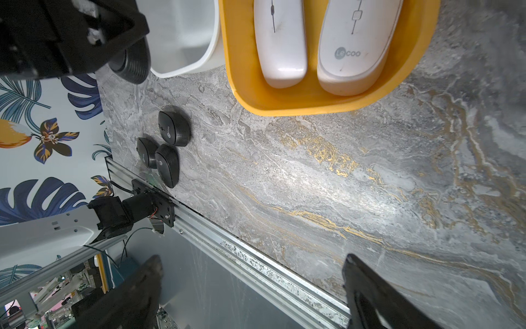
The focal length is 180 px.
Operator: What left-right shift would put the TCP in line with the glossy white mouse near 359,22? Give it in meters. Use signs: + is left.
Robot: -0.082
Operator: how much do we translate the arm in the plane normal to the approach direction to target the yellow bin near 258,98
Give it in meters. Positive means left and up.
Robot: [-0.001, 0.055]
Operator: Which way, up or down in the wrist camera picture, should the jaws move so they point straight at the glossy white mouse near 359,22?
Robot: up
